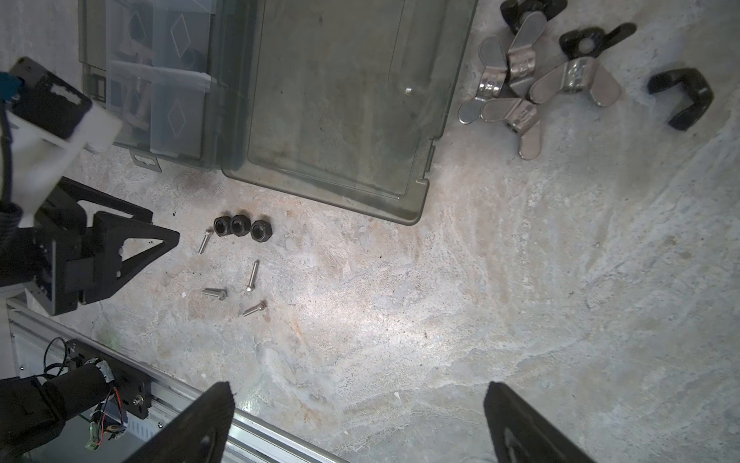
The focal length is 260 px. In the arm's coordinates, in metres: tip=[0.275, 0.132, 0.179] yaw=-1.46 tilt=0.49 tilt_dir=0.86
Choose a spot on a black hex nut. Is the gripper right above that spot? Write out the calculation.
Black hex nut: at (260, 227)
Where the gripper would land: (414, 283)
Error right in the picture: about -0.173 m
Error up in the picture: about 0.049 m
Picture right, in the arm's axes = (cos(yaw), sin(yaw)) = (cos(-1.46), sin(-1.46)) = (0.111, -0.994)
Picture up, in the arm's axes = (-sin(yaw), cos(yaw)) = (0.994, 0.111)
Move = error right * picture right + error up * picture up = -0.173 * (0.111, -0.994) + 0.049 * (0.994, 0.111) = (0.030, 0.177) m
Goal = tip + move = (0.275, 0.132) + (0.030, 0.177) = (0.305, 0.309) m
Length of the move = sqrt(0.030^2 + 0.177^2) = 0.180 m
Lined up (within 0.02 m)? 0.180 >= 0.02, so no
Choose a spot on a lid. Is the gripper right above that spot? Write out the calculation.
Lid: at (335, 84)
Where the gripper would land: (414, 283)
Error right in the picture: about -0.076 m
Error up in the picture: about 0.178 m
Picture right, in the arm's axes = (cos(yaw), sin(yaw)) = (cos(-1.46), sin(-1.46)) = (0.111, -0.994)
Picture up, in the arm's axes = (-sin(yaw), cos(yaw)) = (0.994, 0.111)
Move = error right * picture right + error up * picture up = -0.076 * (0.111, -0.994) + 0.178 * (0.994, 0.111) = (0.168, 0.095) m
Goal = tip + move = (0.275, 0.132) + (0.168, 0.095) = (0.443, 0.227) m
Length of the move = sqrt(0.168^2 + 0.095^2) = 0.193 m
Lined up (within 0.02 m)? 0.193 >= 0.02, so no
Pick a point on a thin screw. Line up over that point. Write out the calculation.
Thin screw: at (253, 277)
Where the gripper would land: (414, 283)
Error right in the picture: about -0.188 m
Error up in the picture: about -0.005 m (as if seen from straight overhead; perspective puts the point's pixel above the landing spot)
Picture right, in the arm's axes = (cos(yaw), sin(yaw)) = (cos(-1.46), sin(-1.46)) = (0.111, -0.994)
Picture up, in the arm's axes = (-sin(yaw), cos(yaw)) = (0.994, 0.111)
Move = error right * picture right + error up * picture up = -0.188 * (0.111, -0.994) + (-0.005) * (0.994, 0.111) = (-0.026, 0.186) m
Goal = tip + move = (0.275, 0.132) + (-0.026, 0.186) = (0.249, 0.318) m
Length of the move = sqrt((-0.026)^2 + 0.186^2) = 0.188 m
Lined up before the move (within 0.02 m)? 0.188 >= 0.02, so no
